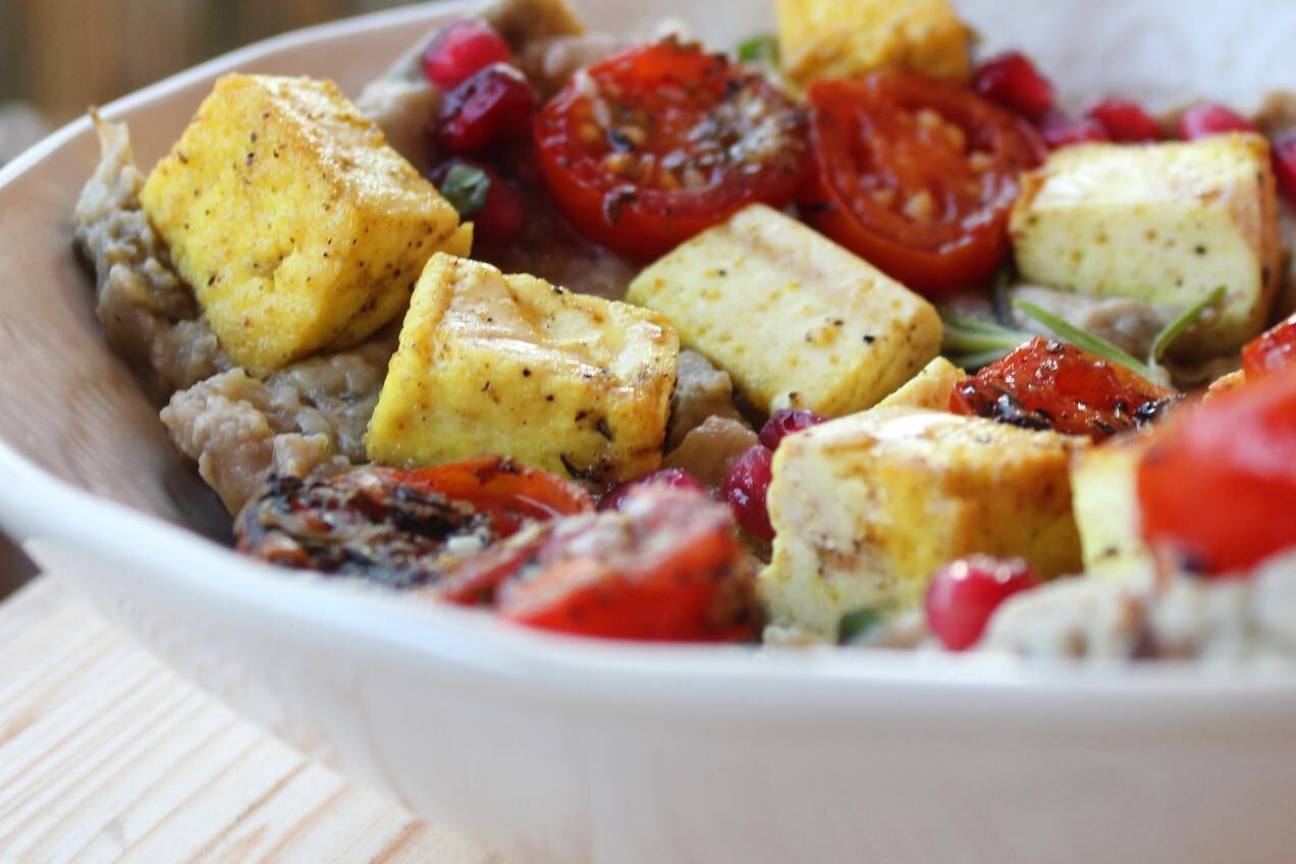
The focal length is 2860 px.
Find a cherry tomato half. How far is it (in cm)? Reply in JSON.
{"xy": [622, 573], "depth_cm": 22.9}
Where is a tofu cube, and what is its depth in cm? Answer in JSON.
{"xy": [292, 219], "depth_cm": 29.6}
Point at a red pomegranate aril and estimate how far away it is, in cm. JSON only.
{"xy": [972, 596], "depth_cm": 23.1}
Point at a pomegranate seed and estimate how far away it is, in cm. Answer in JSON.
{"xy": [649, 480], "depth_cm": 27.7}
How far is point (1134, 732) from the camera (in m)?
0.203
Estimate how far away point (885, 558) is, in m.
0.247
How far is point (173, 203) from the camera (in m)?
0.309
